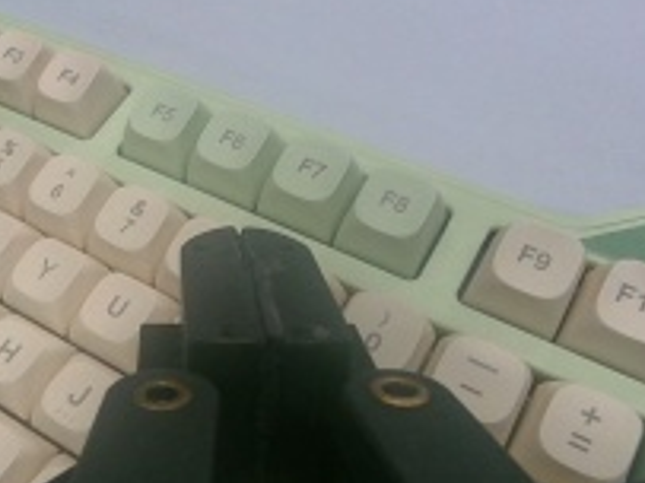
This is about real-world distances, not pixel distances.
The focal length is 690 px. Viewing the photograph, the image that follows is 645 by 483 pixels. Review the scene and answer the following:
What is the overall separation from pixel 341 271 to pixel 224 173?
0.034 metres

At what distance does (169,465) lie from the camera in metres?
0.058

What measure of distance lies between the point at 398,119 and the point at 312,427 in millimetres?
152

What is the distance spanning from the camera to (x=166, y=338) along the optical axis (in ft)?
0.287

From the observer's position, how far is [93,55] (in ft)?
0.551

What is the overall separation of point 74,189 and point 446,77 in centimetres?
12.7

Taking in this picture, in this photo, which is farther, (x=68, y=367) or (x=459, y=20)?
(x=459, y=20)

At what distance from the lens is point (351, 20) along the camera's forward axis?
24.4 cm

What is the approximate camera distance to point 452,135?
8.39 inches

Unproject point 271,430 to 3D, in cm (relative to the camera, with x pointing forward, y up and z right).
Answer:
(7.6, -2.1, -0.6)

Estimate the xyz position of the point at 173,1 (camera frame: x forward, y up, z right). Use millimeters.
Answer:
(249, 86, -54)

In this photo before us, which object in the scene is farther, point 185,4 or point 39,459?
point 185,4

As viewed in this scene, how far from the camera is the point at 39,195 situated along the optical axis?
0.147 meters

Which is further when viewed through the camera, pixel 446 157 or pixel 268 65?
pixel 268 65

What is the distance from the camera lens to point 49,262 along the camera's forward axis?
5.50 inches

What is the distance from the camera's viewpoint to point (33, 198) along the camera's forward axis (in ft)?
0.483

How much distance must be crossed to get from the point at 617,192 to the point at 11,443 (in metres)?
0.166
